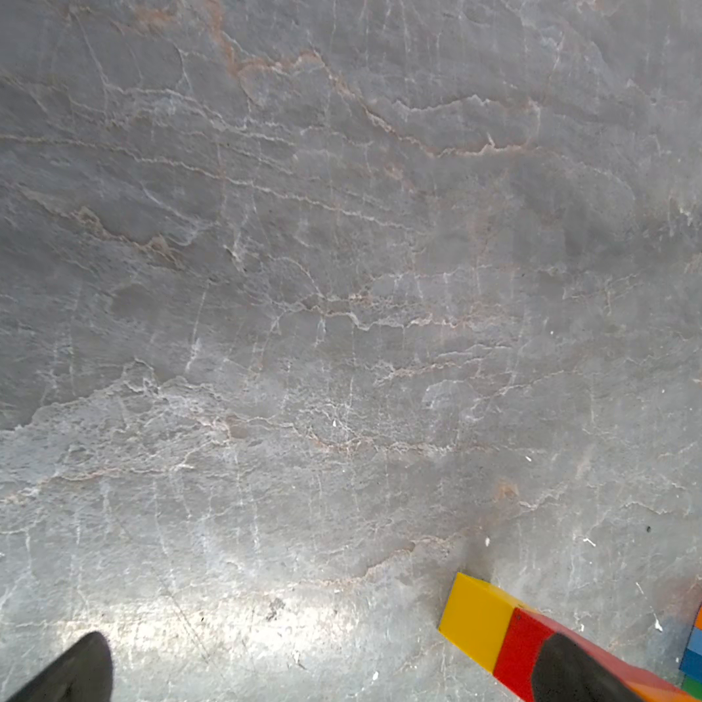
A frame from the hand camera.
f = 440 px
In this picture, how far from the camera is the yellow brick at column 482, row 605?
22.4 centimeters
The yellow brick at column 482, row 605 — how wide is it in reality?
3.3 centimeters
